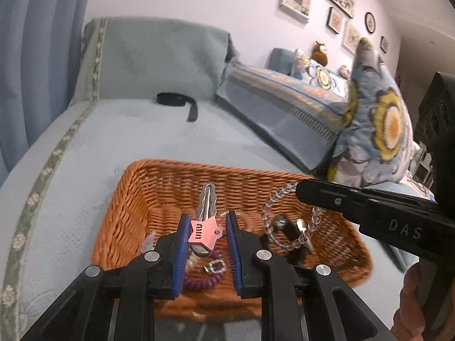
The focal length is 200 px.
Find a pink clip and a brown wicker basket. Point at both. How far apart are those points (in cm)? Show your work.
Pink clip: at (206, 233), depth ~ 11.5 cm
Brown wicker basket: at (153, 193), depth ~ 26.0 cm
Offset in the image plane ~ 7.5 cm
Depth offset = 26.0 - 11.5 = 14.5 cm
Distance = sqrt(offset in the image plane**2 + depth offset**2) = sqrt(7.5**2 + 14.5**2) = 16.3 cm
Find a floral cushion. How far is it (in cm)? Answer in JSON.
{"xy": [372, 150], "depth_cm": 32.9}
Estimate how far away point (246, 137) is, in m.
0.62
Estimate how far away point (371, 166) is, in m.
0.34
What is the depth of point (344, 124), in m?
0.39
